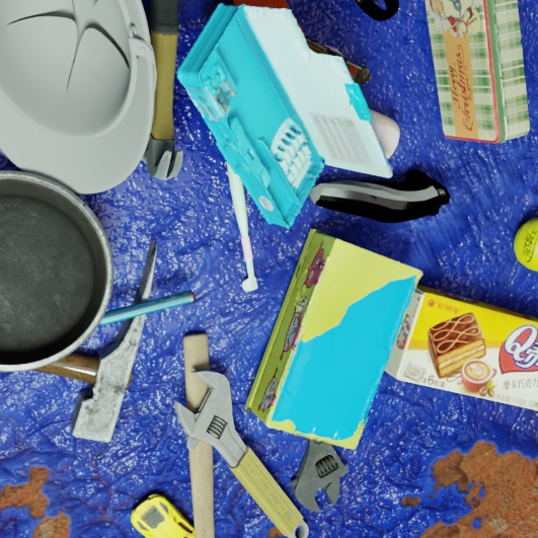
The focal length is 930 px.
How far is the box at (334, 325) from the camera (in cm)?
103.6
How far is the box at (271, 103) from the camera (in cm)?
89.0
